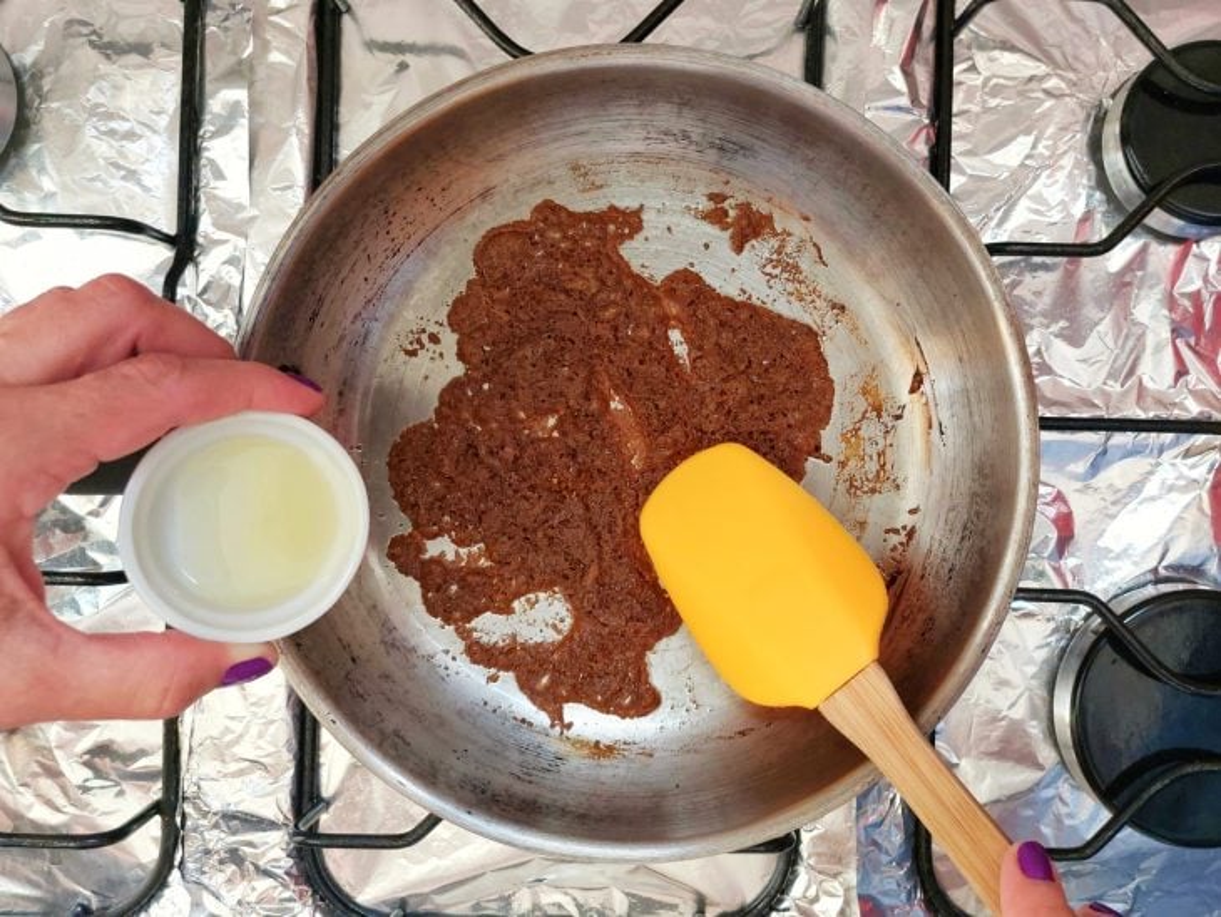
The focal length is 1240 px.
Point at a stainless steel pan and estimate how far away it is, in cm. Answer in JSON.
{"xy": [877, 476], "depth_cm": 39.0}
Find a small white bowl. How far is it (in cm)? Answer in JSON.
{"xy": [173, 526], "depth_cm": 31.9}
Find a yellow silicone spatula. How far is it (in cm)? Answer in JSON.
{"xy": [802, 628], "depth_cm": 33.8}
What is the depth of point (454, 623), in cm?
38.5
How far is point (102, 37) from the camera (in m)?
0.389
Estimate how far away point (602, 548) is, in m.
0.377
